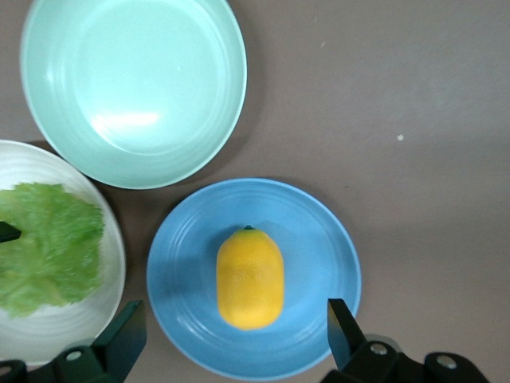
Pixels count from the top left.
- What would you say the width of the lemon is (inches)? Digits only.
= 2.1
- How far is it from the lemon at pixel <250, 286> over to the blue plate at pixel <321, 262> (inches)? Digits only.
= 3.1
- Estimate the physical length of the lemon from the picture. In inches, please. Digits only.
= 3.2
- How do the lemon and the blue plate at pixel <321, 262> compare, which is closer to the camera?
= lemon
